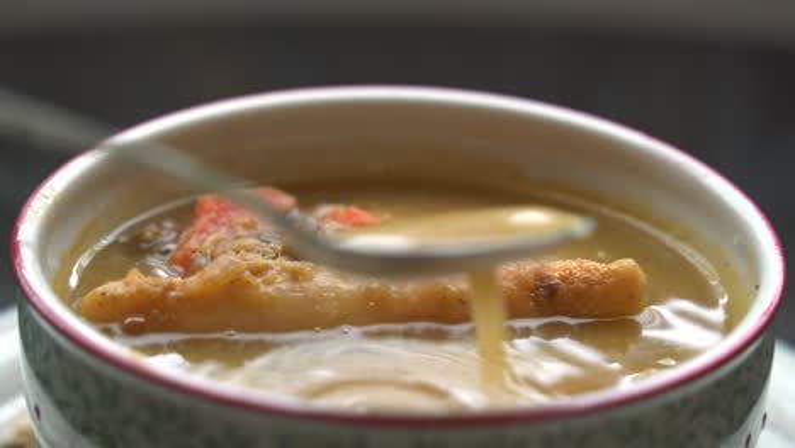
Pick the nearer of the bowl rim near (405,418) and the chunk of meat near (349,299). bowl rim
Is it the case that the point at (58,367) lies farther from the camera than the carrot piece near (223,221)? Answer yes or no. No.
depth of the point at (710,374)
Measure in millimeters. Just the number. 301
